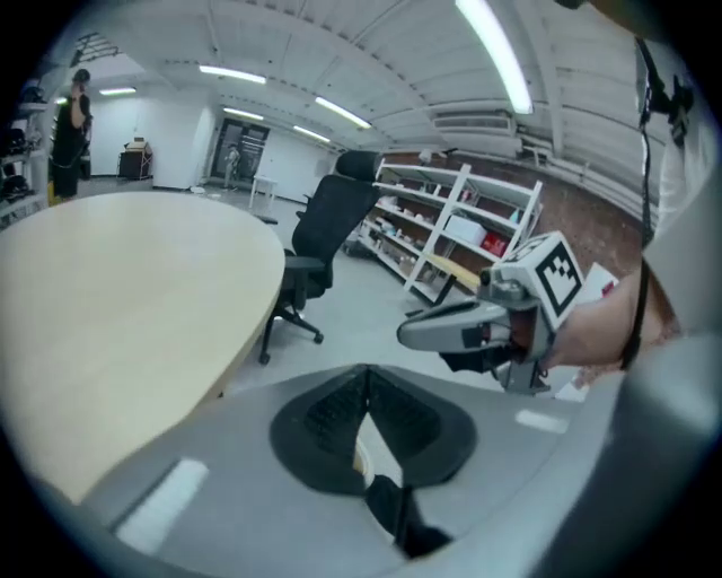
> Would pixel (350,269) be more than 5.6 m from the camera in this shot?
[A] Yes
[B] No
[B] No
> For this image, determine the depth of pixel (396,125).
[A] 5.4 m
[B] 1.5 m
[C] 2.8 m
[C] 2.8 m
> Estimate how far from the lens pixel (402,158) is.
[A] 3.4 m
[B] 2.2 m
[A] 3.4 m
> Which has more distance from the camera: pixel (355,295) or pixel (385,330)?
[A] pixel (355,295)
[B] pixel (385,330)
[A] pixel (355,295)
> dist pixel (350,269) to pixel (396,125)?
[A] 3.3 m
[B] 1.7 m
[A] 3.3 m
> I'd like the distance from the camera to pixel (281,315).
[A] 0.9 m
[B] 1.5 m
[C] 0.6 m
[A] 0.9 m
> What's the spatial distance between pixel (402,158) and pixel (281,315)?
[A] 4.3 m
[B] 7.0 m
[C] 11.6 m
[A] 4.3 m
